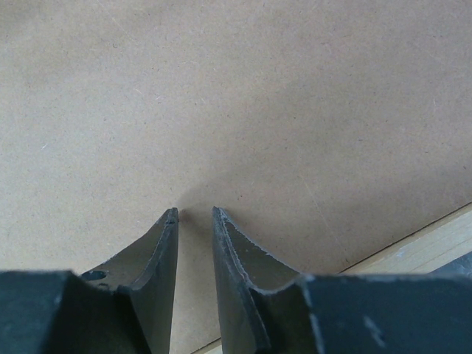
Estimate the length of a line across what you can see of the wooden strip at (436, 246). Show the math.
Physical span ≈ 1.7 cm
Opposite edges: (426, 226), (445, 263)
Span in pixels = √((445 − 426)² + (263 − 226)²) = 42 px
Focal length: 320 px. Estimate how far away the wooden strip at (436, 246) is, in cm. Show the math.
Depth = focal length × physical span / span in pixels = 320 × 1.7 / 42 = 13.0 cm
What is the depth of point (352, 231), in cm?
14.7
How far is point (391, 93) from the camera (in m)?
0.141
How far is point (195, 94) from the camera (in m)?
0.153
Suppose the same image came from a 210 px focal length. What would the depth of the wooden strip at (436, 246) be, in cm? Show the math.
Depth = focal length × physical span / span in pixels = 210 × 1.7 / 42 = 8.5 cm
